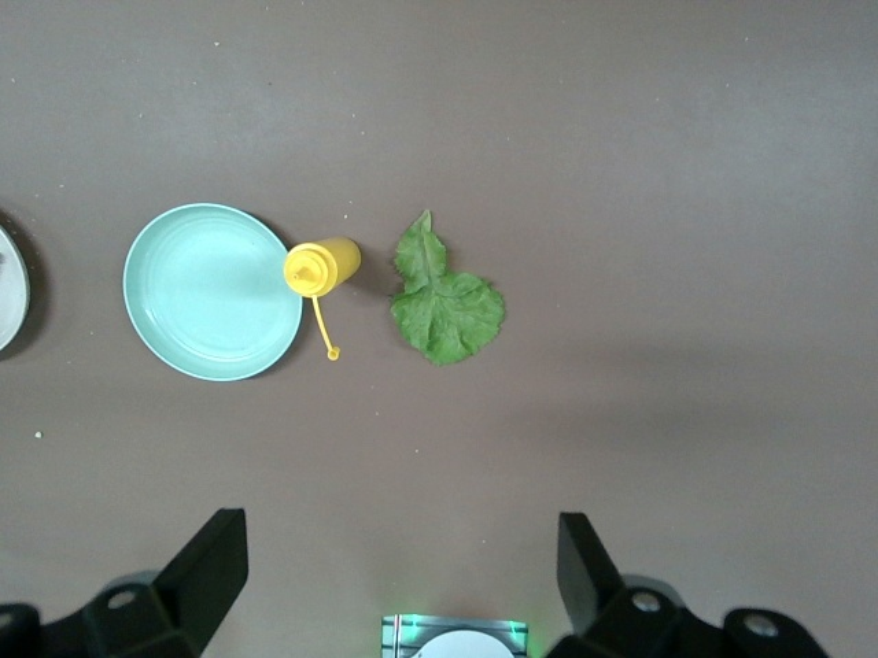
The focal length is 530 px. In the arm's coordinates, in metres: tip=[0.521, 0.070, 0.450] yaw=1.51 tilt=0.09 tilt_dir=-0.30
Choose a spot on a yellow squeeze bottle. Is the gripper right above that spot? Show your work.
Yellow squeeze bottle: pixel (318, 266)
Going straight down, the gripper lands at: (437, 303)
Offset right in the picture ≈ -0.096 m
Offset up in the picture ≈ 0.054 m
Picture right, in the arm's axes = (cos(yaw), sin(yaw)) = (cos(1.51), sin(1.51)) = (0.061, 0.998)
Picture up, in the arm's axes = (-sin(yaw), cos(yaw)) = (-0.998, 0.061)
Move = offset right * picture right + offset up * picture up = -0.096 * (0.061, 0.998) + 0.054 * (-0.998, 0.061) = (-0.060, -0.093) m
New position = tip + move = (0.521, 0.070) + (-0.060, -0.093) = (0.461, -0.023) m
Distance to move = sqrt((-0.060)^2 + (-0.093)^2) = 0.111 m
Lined up (within 0.02 m)? 0.111 >= 0.02, so no
